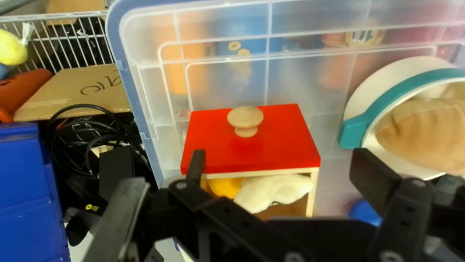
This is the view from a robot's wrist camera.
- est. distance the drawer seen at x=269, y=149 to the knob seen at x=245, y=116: 3.5 centimeters.
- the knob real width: 3.0 centimeters.
